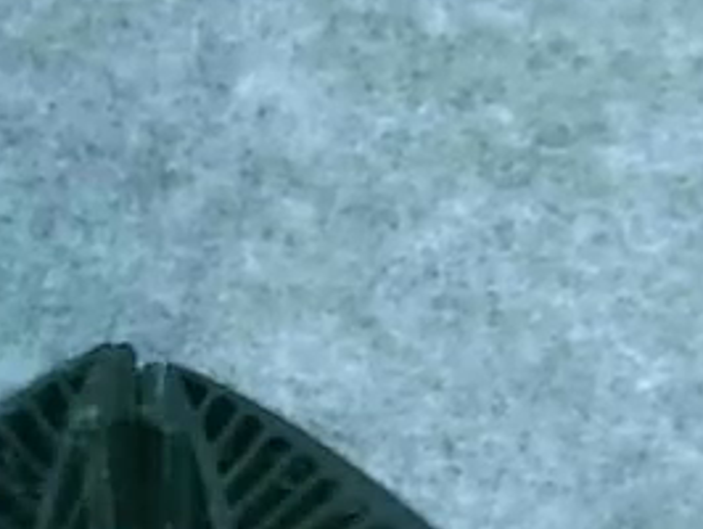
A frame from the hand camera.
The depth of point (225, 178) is 134 mm.
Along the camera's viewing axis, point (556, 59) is 137 mm out.
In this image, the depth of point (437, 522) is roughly 138 mm.
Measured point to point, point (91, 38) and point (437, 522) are 67 mm apart.
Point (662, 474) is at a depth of 140 mm.
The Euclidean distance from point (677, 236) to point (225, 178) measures 52 mm.
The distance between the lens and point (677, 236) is 139 mm.
